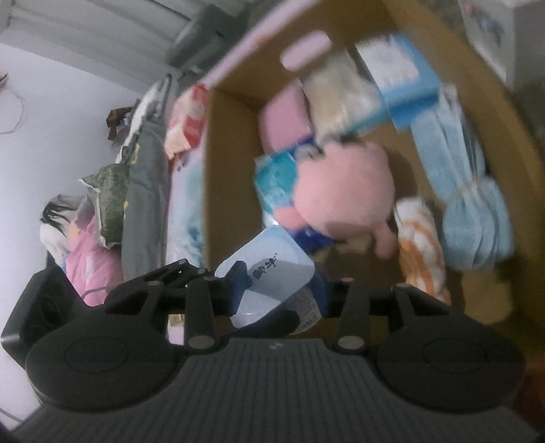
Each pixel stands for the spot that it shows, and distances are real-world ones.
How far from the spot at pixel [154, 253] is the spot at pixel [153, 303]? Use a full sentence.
Measured in 3D, the distance from the spot at pixel [153, 303] to the spot at pixel [154, 253] is 55.8cm.
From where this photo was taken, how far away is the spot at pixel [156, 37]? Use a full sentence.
Seen from the camera, the spot at pixel [156, 37] lies at a depth of 200.6cm.
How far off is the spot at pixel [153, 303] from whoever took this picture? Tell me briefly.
The depth of the spot at pixel [153, 303] is 7.0cm.
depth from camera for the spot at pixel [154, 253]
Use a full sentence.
Measured from the camera, the spot at pixel [154, 253] is 56.1cm away.
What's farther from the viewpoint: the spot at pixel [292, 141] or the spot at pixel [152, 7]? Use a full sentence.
Of the spot at pixel [292, 141] and the spot at pixel [152, 7], the camera is farther from the spot at pixel [152, 7].
